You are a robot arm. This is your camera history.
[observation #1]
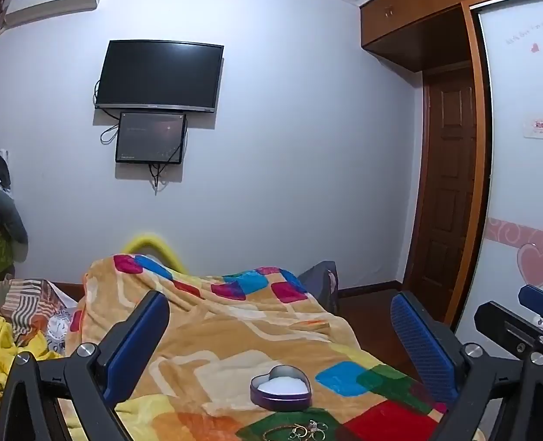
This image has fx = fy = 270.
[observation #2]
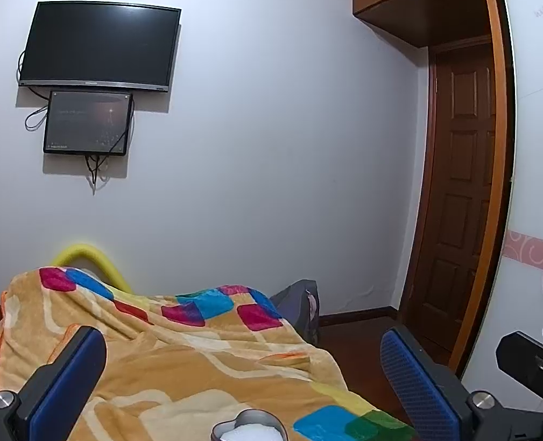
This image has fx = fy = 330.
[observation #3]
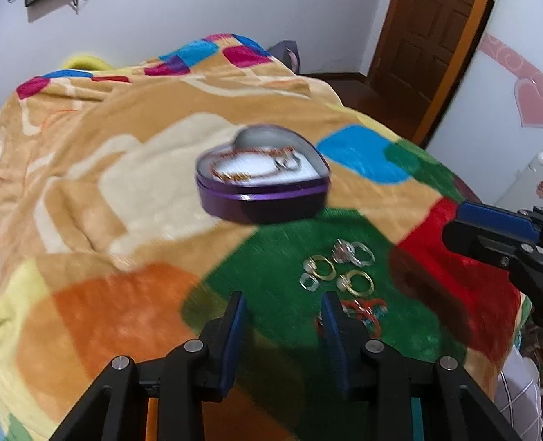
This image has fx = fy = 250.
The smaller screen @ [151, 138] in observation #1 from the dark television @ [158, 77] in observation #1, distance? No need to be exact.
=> 0.4 m
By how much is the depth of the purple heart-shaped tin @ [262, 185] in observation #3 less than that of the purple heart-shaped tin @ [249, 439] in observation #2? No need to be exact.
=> 0.2 m
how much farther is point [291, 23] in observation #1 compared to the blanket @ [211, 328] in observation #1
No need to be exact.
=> 1.0 m
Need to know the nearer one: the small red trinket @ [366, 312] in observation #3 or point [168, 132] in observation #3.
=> the small red trinket @ [366, 312] in observation #3
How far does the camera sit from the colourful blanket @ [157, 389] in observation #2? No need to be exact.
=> 0.4 m
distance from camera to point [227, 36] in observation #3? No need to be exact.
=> 0.6 m
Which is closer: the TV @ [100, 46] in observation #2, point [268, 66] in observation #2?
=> the TV @ [100, 46] in observation #2
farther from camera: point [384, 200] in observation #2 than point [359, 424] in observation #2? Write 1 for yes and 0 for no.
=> 1
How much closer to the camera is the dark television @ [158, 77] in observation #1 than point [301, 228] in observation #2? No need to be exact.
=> 0.6 m
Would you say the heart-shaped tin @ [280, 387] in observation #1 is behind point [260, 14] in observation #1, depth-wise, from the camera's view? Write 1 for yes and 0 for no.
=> 0
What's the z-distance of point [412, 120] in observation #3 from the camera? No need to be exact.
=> 1.6 m
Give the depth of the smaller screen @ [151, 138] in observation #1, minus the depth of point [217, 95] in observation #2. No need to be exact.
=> -0.2 m
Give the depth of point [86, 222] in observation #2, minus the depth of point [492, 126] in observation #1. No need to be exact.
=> 0.5 m
